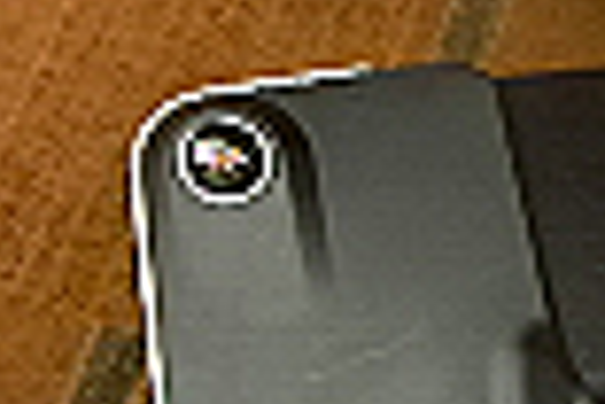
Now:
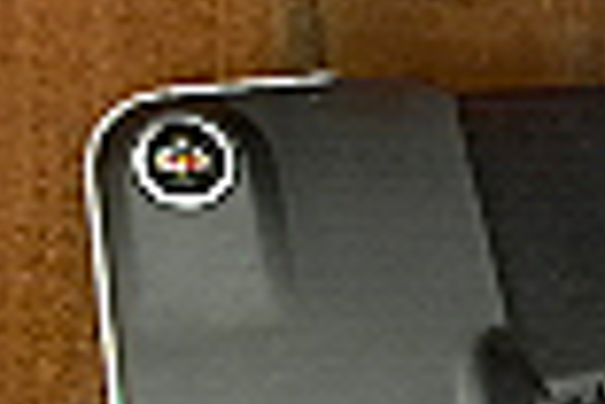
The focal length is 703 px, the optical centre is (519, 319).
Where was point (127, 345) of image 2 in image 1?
[173, 348]
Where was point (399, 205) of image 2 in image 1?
[435, 198]
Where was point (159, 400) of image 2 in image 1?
[200, 396]
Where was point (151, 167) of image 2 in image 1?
[191, 167]
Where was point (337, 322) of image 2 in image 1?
[373, 318]
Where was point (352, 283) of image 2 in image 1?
[388, 278]
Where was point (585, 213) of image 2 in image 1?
out of view
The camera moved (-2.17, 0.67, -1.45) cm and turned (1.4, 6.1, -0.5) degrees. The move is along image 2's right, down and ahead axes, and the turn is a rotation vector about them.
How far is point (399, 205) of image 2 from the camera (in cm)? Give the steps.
In image 1: (435, 198)
Lens distortion: small
Corrected for the turn = (435, 198) rotated by (-1.4, -6.1, 0.5) degrees = (359, 212)
Shift in x = 359 - 399 = -40 px
Pixels from centre = 359 - 519 = -160 px
Depth = (focal length * move right - pixels from centre * move ahead) / shift = (703 * (-2.17) - (-160) * (-1.45)) / (-40) = (-1525.51 - 232) / (-40) = -1757.51 / (-40) = 43.9 cm
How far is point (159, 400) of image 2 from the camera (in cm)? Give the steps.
In image 1: (200, 396)
Lens distortion: small
Corrected for the turn = (200, 396) rotated by (-1.4, -6.1, 0.5) degrees = (103, 415)
Shift in x = 103 - 159 = -56 px
Pixels from centre = 103 - 519 = -416 px
Depth = (focal length * move right - pixels from centre * move ahead) / shift = (703 * (-2.17) - (-416) * (-1.45)) / (-56) = (-1525.51 - 603.2) / (-56) = -2128.71 / (-56) = 38.0 cm
